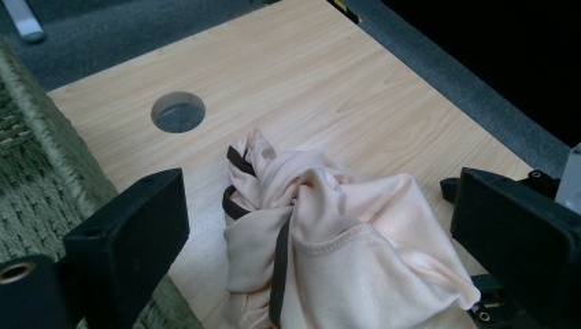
how much farther is the spot at 71,21 compared to the spot at 126,299
(in inches) Return JSON.
Answer:
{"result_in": 43.3}
Report the depth value at the tabletop near 178,111. (in inches) Return JSON.
Answer:
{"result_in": 11.7}
is the spot at 359,133 behind the cloth near 322,240 depth-wise
Return JSON.
Answer:
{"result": true}
What's the camera's distance to the spot at 332,295 in inches? Return JSON.
Answer:
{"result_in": 6.0}
What distance separates the tabletop near 178,111 from the cloth near 322,240 in inches? Return JSON.
Answer:
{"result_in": 8.6}
I'd like the distance from the camera to the spot at 473,93. (in inches) Return JSON.
Answer:
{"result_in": 48.1}
